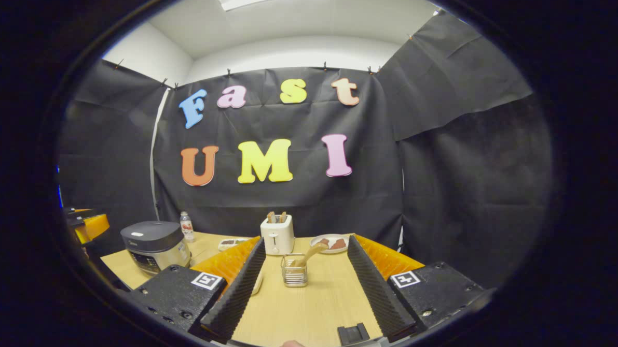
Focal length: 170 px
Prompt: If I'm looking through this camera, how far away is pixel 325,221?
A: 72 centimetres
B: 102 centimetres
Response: B

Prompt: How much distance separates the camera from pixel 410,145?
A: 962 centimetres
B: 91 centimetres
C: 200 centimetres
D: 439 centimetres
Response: B

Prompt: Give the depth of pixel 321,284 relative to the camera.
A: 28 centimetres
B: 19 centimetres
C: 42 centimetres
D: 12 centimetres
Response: C

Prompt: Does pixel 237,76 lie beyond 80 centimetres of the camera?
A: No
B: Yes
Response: B

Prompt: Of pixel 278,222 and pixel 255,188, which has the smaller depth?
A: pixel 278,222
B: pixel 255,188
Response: A

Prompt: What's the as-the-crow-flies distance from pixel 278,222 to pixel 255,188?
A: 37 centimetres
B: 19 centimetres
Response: A

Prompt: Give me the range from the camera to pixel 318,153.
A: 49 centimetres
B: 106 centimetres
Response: B

